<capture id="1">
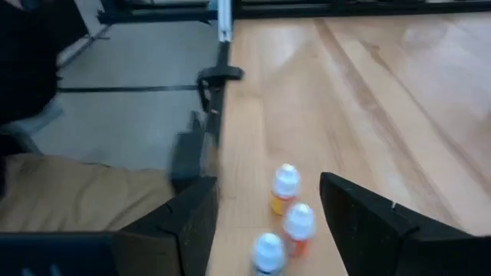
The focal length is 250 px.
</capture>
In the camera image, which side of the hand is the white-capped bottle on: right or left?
right
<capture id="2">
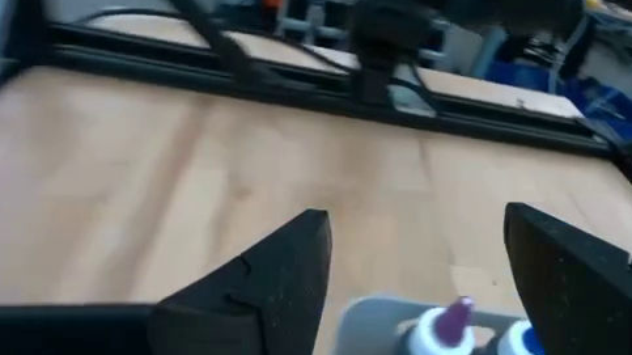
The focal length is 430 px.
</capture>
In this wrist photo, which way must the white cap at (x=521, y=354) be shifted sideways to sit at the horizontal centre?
left
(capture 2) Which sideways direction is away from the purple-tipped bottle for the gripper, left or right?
left
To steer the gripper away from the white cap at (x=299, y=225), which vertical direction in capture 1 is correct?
up
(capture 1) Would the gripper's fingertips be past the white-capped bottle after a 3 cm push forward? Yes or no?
no
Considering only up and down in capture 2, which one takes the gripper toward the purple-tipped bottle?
down
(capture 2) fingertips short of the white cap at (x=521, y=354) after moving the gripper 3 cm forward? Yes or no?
yes
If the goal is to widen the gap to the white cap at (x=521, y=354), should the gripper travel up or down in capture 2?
up
